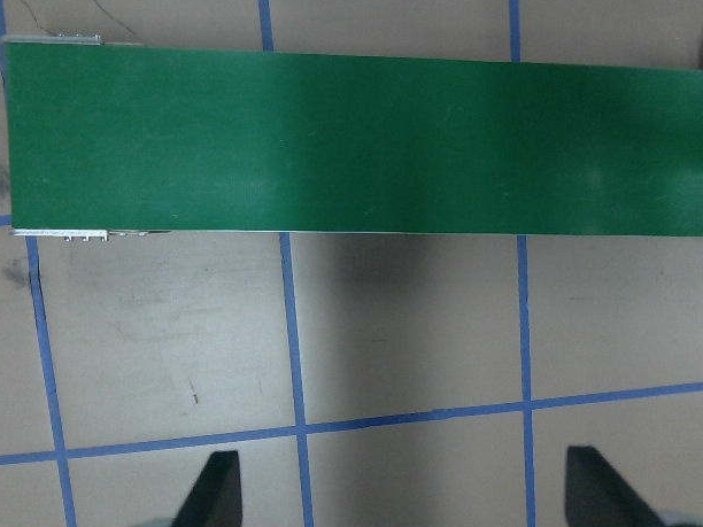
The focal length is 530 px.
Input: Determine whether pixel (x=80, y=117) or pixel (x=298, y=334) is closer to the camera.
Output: pixel (x=80, y=117)
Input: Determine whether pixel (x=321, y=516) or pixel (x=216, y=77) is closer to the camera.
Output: pixel (x=216, y=77)
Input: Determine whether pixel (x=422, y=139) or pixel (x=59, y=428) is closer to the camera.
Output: pixel (x=422, y=139)
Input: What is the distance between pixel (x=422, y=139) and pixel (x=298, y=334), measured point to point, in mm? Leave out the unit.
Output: 229
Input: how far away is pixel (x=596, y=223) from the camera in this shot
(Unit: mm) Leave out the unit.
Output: 478
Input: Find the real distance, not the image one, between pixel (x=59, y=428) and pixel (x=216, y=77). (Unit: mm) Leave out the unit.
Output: 379
